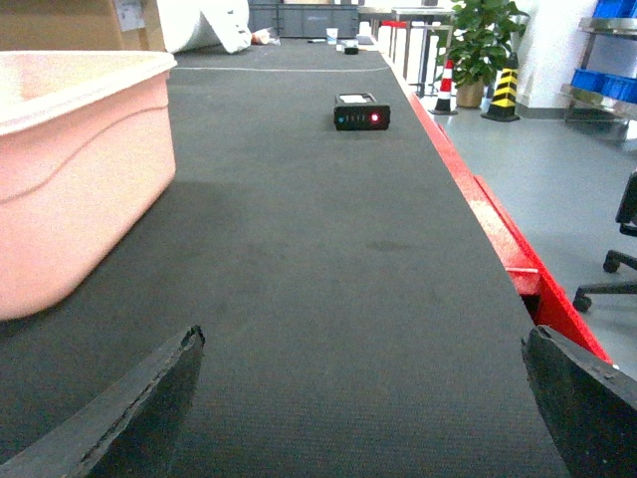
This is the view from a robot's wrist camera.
Question: am i right that point (x=105, y=209) is further from camera than point (x=315, y=359)
Answer: Yes

Question: Along the viewing direction, how far away is point (x=89, y=364) (cm)? Round it. Don't use digits.
Answer: Twenty-six centimetres

Question: Range to point (x=417, y=331) (cm)? Round it. Don't use digits.
Answer: Twenty-nine centimetres

Question: Say whether point (x=305, y=335) is located less than 50 centimetres from the camera that shot this.
Answer: Yes

Question: How far is point (x=25, y=194) from where the picture was taken (cm)? Round it. Don't use digits.
Answer: Twenty-five centimetres

Question: Point (x=276, y=157) is how far from the camera (cm)? Round it. Don't use digits.
Answer: Sixty-one centimetres

Question: Length of the straight line joining point (x=89, y=364) and point (x=25, y=194) (cm)? Round it. Don't use digits.
Answer: Twelve centimetres

Question: Find the distance between point (x=276, y=157) and point (x=305, y=335). In cm, please. Round it. Don't use digits.
Answer: Thirty-nine centimetres

